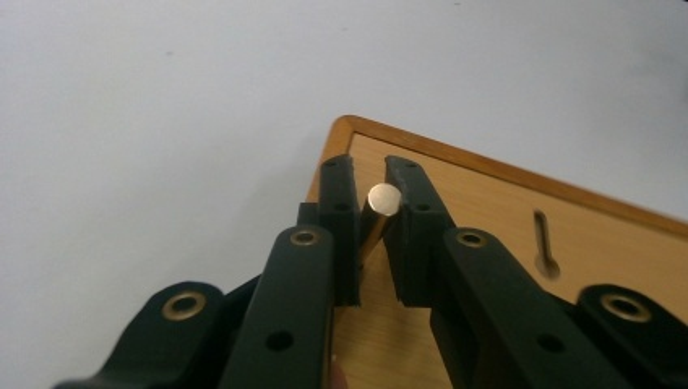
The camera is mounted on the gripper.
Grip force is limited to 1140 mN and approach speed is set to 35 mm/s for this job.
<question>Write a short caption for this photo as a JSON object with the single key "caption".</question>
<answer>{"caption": "A black gripper holds a shiny round peg above a wooden board"}</answer>
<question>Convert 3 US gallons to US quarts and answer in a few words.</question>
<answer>12 quarts</answer>
<question>Is the spot at pixel [307, 120] set back farther from the camera than the spot at pixel [438, 51]? Answer yes or no.</question>
<answer>No.</answer>
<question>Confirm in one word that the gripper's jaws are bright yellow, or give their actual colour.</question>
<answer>Black</answer>
<question>What's the camera's distance to the spot at pixel [46, 117]?</question>
<answer>~17.6 cm.</answer>
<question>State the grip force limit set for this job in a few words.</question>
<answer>1140 mN</answer>
<question>What is the distance between the camera and the small round wooden peg seen at [383, 198]?</question>
<answer>~9.2 cm.</answer>
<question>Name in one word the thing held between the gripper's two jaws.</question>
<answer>Peg</answer>
